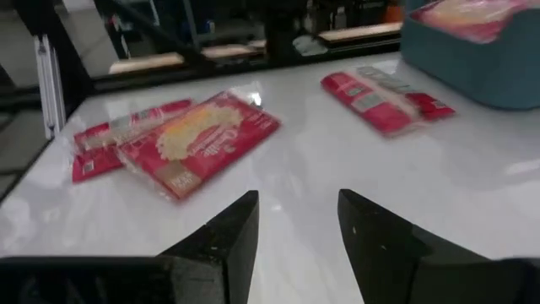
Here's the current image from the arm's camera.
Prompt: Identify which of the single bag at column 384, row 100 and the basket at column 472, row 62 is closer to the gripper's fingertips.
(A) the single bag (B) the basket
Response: A

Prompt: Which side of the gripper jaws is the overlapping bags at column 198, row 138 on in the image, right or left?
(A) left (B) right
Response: A

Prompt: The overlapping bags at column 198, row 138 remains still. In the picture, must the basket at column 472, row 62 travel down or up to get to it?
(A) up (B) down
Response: B

